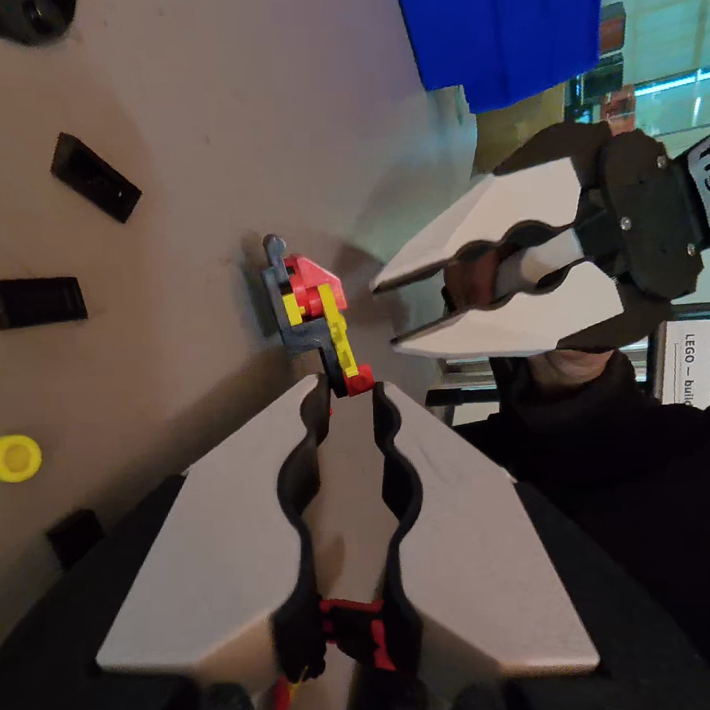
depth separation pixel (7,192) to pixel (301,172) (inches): 4
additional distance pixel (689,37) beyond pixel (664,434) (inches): 189
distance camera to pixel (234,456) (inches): 4
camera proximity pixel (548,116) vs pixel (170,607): pixel (170,607)
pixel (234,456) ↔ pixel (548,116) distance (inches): 182
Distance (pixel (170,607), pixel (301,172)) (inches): 6
